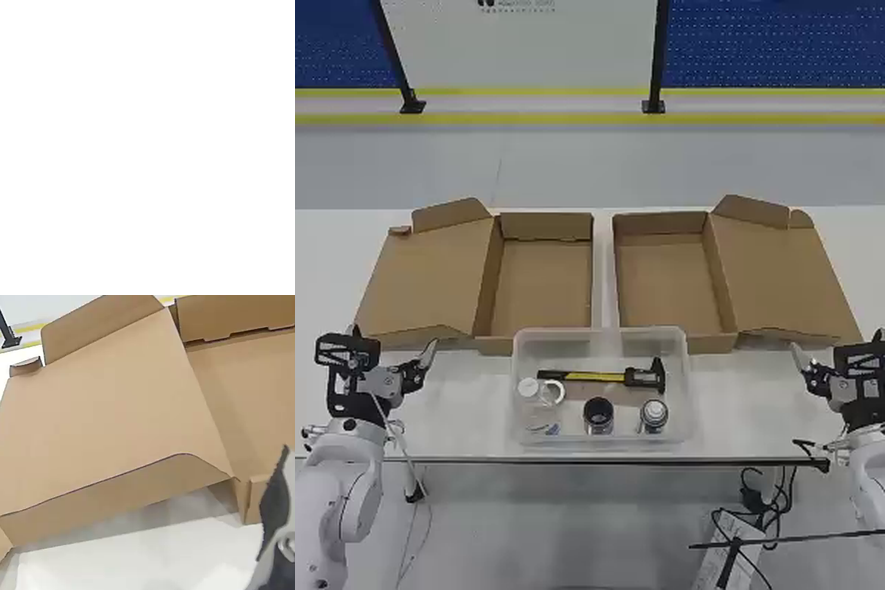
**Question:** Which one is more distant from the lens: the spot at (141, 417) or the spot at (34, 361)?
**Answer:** the spot at (34, 361)

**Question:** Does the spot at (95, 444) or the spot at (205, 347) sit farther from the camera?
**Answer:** the spot at (205, 347)

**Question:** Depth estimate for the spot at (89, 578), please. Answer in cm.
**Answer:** 28.4 cm

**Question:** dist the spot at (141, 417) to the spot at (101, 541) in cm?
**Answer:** 12.7 cm

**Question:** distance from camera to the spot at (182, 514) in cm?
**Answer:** 31.4 cm

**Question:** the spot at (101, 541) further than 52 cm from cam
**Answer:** no

